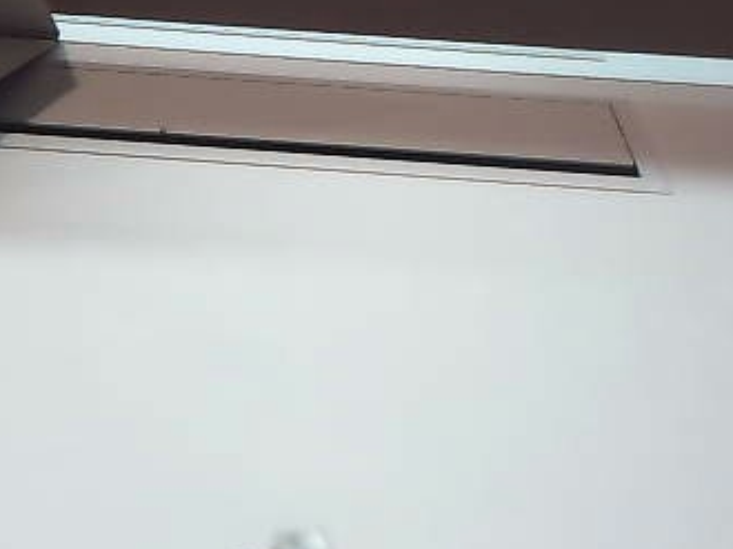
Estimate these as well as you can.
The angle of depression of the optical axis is 33°.
